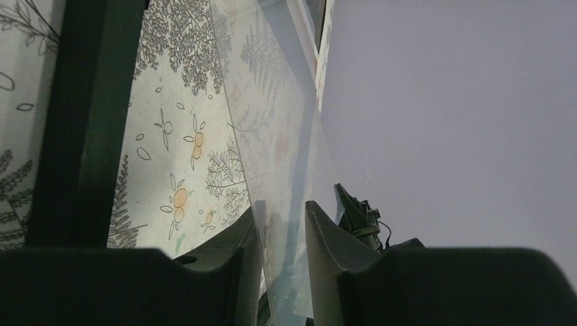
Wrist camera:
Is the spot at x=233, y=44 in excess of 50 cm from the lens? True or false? false
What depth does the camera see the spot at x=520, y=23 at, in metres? 0.688 m
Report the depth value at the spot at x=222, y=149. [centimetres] 21.0 cm
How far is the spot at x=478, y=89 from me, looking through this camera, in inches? 28.0 in
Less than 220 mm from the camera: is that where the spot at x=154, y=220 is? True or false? true
